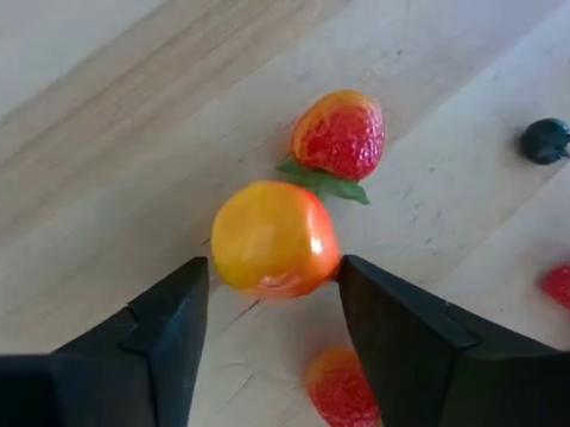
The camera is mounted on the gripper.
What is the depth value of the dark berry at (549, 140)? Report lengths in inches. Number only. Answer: 5.3
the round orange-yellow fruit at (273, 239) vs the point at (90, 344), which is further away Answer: round orange-yellow fruit at (273, 239)
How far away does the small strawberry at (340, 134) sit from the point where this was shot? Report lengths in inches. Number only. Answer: 4.1
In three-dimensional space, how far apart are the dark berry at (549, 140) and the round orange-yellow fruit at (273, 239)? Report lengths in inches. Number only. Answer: 4.0
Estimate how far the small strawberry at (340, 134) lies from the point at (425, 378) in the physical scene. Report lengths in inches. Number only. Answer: 2.4
